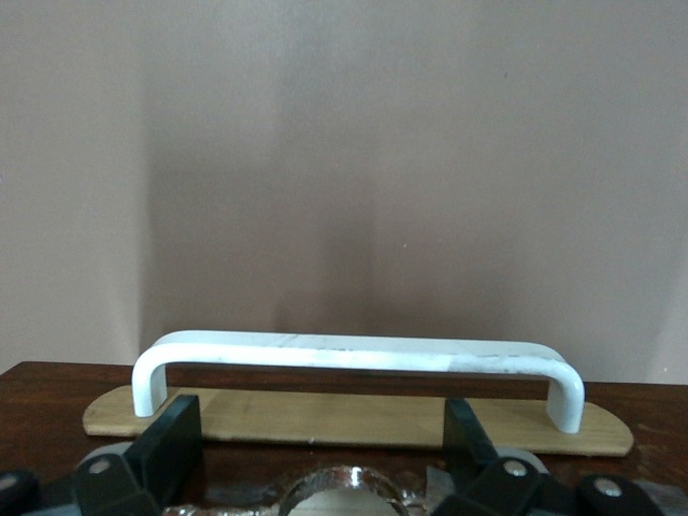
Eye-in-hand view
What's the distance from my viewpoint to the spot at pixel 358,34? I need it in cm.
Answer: 25.8 cm.
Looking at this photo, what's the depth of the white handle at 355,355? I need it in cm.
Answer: 16.6 cm.
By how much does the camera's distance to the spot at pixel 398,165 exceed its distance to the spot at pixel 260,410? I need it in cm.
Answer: 9.2 cm.
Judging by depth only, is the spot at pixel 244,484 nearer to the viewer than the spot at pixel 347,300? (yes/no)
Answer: Yes.
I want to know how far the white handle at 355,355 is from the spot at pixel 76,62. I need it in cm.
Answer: 26.4 cm.
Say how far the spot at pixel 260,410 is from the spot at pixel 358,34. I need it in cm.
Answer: 22.5 cm.
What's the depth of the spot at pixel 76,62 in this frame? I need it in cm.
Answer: 26.7 cm.
